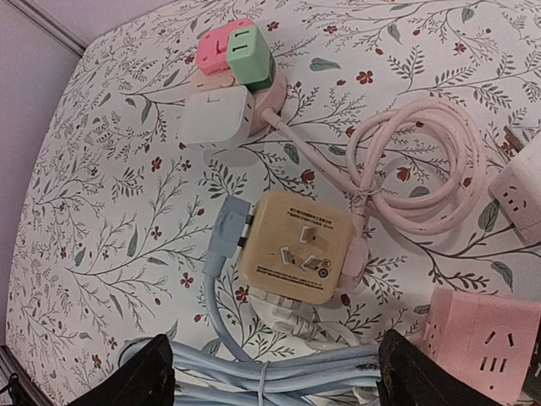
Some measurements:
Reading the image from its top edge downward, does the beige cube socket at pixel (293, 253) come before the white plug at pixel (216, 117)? No
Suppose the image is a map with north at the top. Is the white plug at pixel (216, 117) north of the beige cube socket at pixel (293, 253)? Yes
